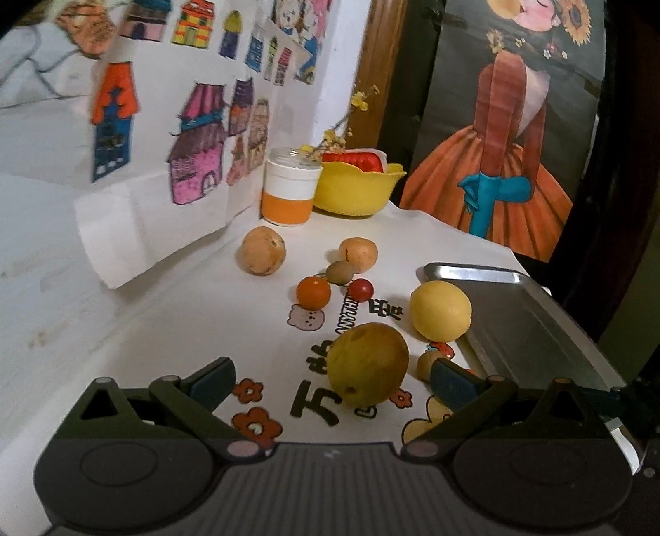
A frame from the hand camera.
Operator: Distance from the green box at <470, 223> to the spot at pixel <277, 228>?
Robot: not found
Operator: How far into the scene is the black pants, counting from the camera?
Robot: black pants not found
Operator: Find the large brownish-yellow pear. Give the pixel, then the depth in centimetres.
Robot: <368, 365>, 17.5 cm
